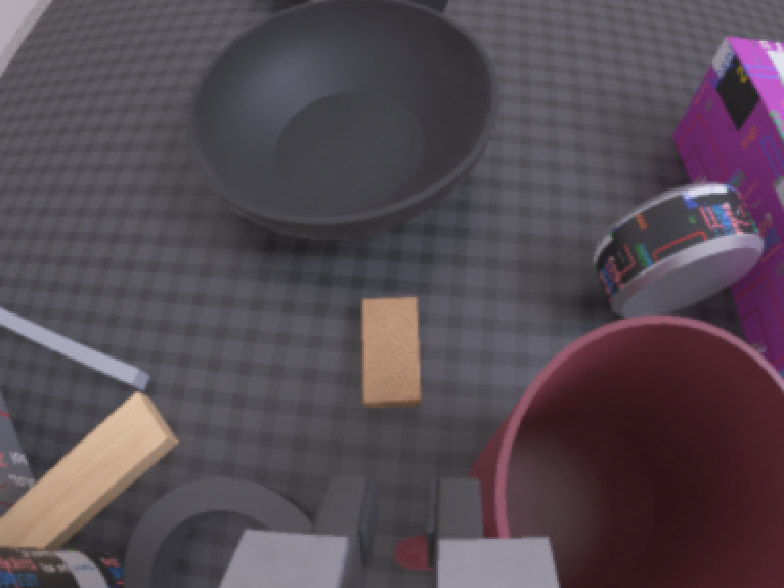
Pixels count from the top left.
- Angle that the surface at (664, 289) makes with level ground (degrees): 90°
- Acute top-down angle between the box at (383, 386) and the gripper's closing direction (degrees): 87°
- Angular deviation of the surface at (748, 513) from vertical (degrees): 0°
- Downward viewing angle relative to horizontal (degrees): 66°
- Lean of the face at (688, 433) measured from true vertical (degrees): 0°
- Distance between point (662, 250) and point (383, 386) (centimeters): 14 cm
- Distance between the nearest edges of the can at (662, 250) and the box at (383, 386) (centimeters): 9 cm
